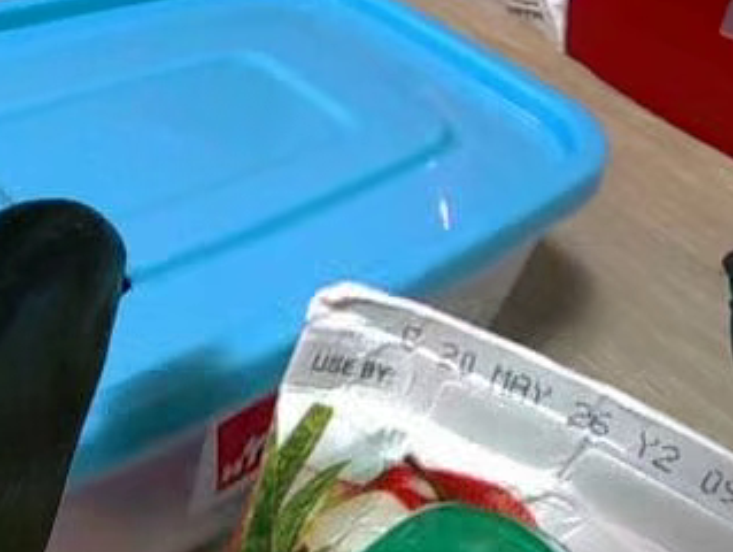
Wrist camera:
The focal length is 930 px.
whether the spot at pixel <653, 527> is farther from the viewer than the spot at pixel <31, 438>
(Y/N)
Y
From where this photo was taken, how far away is the spot at pixel <419, 148>? Answer in a sentence.
The scene depth at the spot at pixel <419, 148> is 21.3 cm.
How much larger is the depth of the spot at pixel <688, 164> than that of the spot at pixel <65, 118>? Answer in a sentence.
Depth-wise, the spot at pixel <688, 164> exceeds the spot at pixel <65, 118> by 18.3 cm.
What distance separates the spot at pixel <304, 451> from the camera? Answer in a sentence.
In this image, the depth of the spot at pixel <304, 451> is roughly 10.3 cm.
Depth reading at the spot at pixel <456, 465>? Answer in a sentence.
From the lens, the spot at pixel <456, 465> is about 10.2 cm away.
Find the distance between the spot at pixel <653, 527> and the spot at pixel <65, 118>. Answer in a sentence.
The real-world distance between the spot at pixel <653, 527> and the spot at pixel <65, 118> is approximately 14.7 cm.
what is distance between the spot at pixel <688, 164> and the spot at pixel <304, 451>
Answer in a sentence.
Going straight from the spot at pixel <688, 164> to the spot at pixel <304, 451> covers 31.5 cm.
